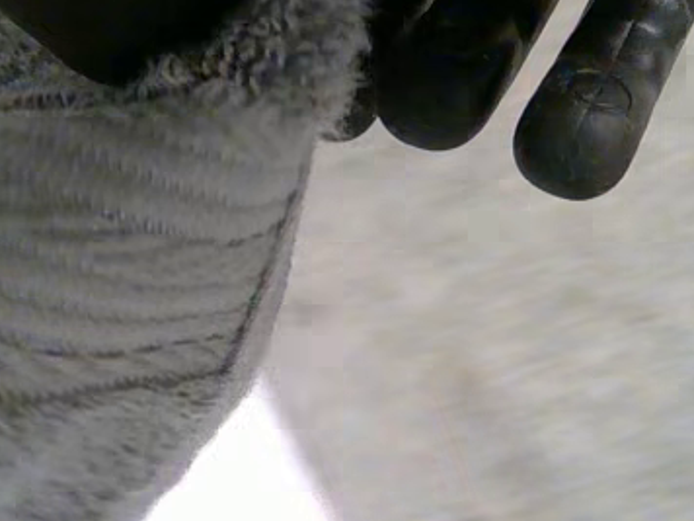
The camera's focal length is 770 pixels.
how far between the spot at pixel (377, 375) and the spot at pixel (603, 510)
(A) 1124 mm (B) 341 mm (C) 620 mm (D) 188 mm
D
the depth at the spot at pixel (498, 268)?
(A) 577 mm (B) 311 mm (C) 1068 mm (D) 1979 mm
A
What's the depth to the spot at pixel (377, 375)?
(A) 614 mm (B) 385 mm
A
